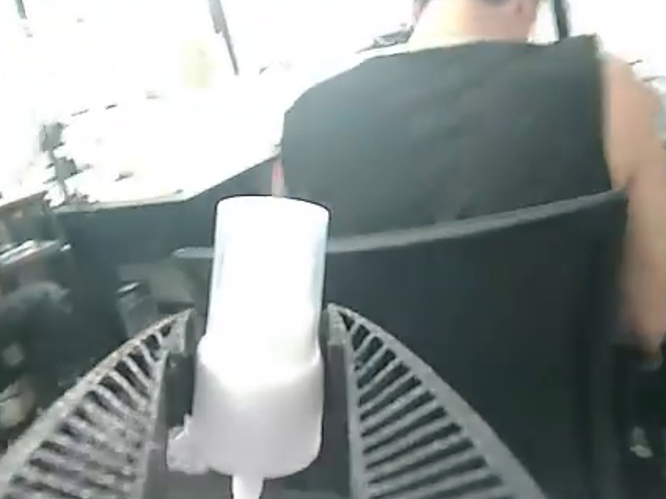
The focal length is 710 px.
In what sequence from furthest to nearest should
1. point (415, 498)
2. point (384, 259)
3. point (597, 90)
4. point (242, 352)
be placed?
1. point (597, 90)
2. point (384, 259)
3. point (242, 352)
4. point (415, 498)

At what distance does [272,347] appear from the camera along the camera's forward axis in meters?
0.127

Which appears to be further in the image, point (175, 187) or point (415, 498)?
point (175, 187)

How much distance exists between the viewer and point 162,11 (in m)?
2.594

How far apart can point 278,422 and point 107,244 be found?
223.5cm

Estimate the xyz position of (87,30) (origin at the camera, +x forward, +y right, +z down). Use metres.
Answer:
(2.815, -0.999, -0.890)

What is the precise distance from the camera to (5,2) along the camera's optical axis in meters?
3.045

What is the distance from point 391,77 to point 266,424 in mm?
697

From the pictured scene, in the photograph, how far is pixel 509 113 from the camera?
0.740m

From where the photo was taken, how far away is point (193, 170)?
223.2 centimetres

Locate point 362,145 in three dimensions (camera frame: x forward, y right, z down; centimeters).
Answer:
(78.9, 3.2, -11.6)

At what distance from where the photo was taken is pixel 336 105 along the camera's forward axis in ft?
2.642

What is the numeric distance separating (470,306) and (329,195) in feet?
0.746

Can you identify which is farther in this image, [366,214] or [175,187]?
[175,187]

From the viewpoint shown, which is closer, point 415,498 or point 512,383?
point 415,498

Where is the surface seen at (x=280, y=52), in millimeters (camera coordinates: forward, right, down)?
(2380, -178, -670)

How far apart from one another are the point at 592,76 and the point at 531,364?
11.94 inches

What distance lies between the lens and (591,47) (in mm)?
757

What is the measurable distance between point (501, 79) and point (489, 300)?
24.2 cm

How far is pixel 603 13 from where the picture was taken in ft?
5.224

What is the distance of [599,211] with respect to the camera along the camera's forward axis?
685 mm

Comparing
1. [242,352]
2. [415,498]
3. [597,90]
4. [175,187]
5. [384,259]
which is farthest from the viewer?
[175,187]

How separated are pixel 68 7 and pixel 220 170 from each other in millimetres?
1289
